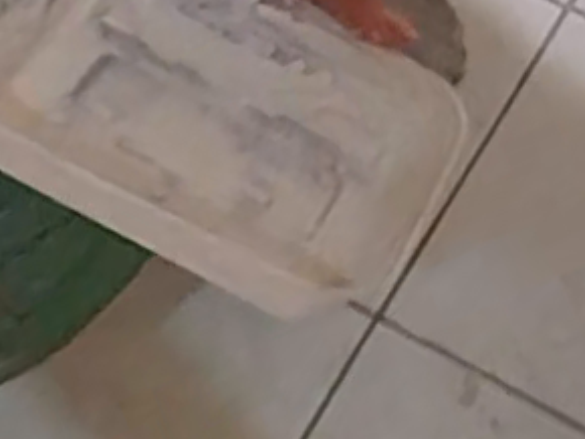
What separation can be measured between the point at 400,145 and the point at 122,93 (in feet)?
0.364

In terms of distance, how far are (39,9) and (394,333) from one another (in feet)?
1.382

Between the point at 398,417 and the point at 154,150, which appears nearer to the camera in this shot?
the point at 154,150

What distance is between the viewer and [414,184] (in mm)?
441

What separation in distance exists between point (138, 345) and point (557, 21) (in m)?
0.415

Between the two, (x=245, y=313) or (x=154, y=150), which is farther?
(x=245, y=313)

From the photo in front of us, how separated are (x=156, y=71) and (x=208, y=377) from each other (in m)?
0.373

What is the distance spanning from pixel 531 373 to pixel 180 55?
42.2 centimetres

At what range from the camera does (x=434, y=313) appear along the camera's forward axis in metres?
0.793

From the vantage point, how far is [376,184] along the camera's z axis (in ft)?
1.460

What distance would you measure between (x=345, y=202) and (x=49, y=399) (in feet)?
1.413

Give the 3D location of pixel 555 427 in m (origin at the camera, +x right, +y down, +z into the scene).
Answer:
(0.181, 0.144, 0.765)

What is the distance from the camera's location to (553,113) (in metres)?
0.859

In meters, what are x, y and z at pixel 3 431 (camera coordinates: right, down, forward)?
(-0.201, 0.148, 0.800)

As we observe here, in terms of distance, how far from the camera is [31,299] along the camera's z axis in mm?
576

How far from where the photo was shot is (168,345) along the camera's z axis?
80.1 centimetres

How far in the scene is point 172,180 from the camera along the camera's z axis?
16.89 inches

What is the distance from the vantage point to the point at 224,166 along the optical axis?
17.35 inches

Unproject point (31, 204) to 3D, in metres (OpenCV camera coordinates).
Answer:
(-0.132, -0.008, 0.584)

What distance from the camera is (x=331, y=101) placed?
0.446m
